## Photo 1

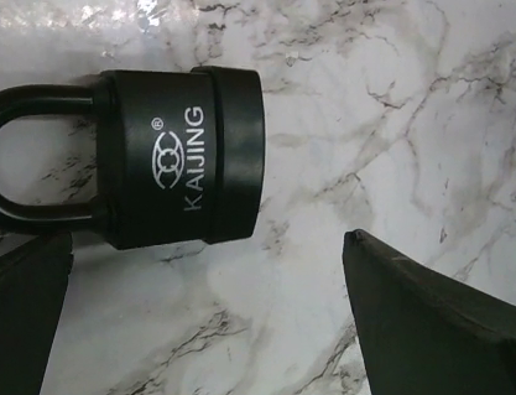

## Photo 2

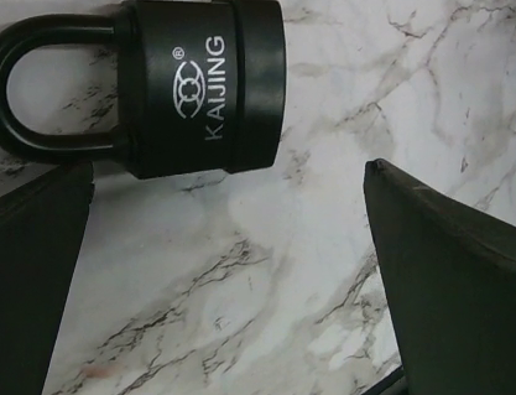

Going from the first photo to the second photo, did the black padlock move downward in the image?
no
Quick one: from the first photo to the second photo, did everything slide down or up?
up
